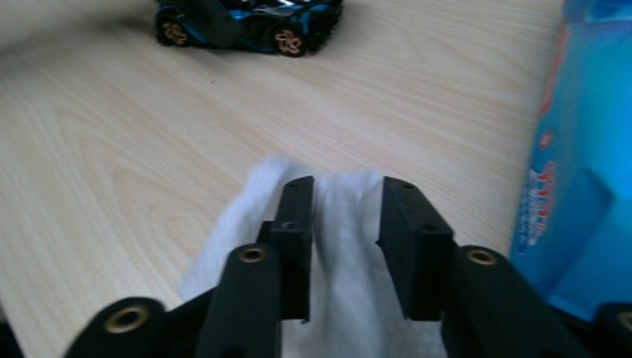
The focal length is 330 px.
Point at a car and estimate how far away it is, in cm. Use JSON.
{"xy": [283, 27], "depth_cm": 19.9}
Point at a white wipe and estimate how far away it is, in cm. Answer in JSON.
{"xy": [356, 327], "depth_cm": 9.4}
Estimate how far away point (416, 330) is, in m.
0.093
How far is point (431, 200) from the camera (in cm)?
13.9
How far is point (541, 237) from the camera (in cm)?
9.3
